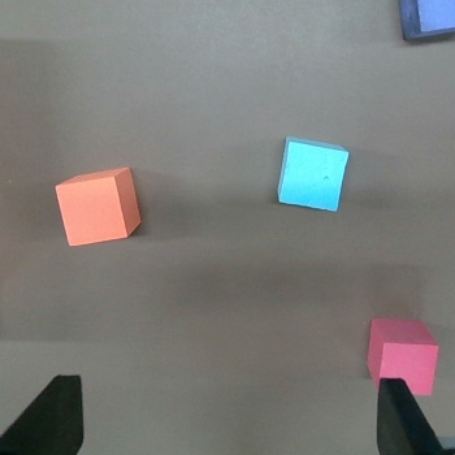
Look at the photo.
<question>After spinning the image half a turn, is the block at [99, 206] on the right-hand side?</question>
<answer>yes</answer>
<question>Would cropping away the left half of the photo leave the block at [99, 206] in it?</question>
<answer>no</answer>
